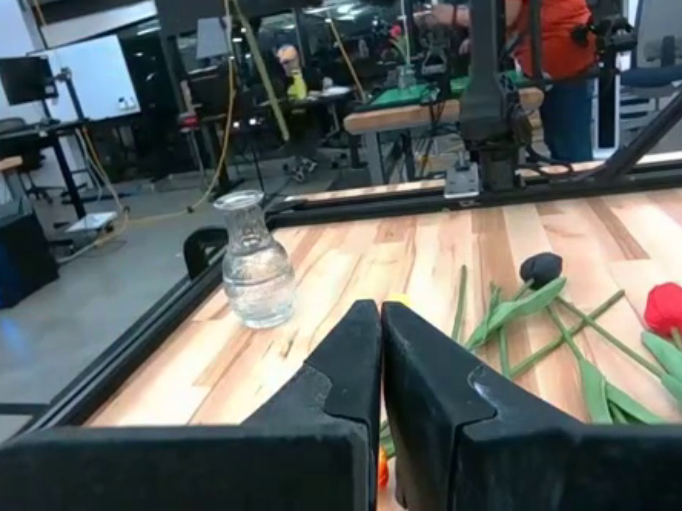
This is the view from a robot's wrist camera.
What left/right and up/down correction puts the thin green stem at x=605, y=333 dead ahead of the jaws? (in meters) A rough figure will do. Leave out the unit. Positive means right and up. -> 0.21, -0.15
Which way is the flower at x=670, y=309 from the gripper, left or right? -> right
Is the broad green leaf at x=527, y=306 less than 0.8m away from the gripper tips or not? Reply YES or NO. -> YES
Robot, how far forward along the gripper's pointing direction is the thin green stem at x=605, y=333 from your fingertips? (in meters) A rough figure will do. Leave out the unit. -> 0.25
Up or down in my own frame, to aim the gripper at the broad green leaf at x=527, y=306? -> down
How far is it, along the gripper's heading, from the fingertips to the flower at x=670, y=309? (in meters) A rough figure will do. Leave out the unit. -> 0.24
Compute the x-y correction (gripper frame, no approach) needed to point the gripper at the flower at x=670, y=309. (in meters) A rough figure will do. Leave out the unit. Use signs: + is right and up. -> 0.24, -0.12
